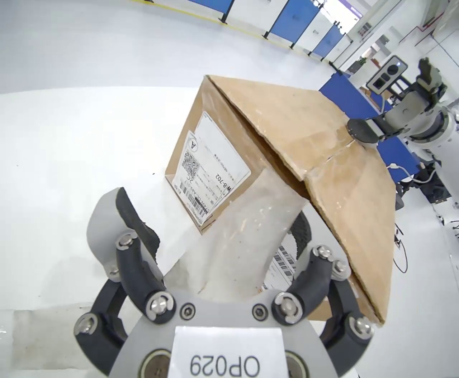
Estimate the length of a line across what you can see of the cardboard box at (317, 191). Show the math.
Actual size ≈ 26.0 cm
Opposite edges: (185, 123), (393, 231)
Size in pixels = √((393 - 185)² + (231 - 123)²) = 234 px
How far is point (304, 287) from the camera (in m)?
0.065
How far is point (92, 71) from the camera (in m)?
1.085
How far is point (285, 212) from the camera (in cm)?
11.3
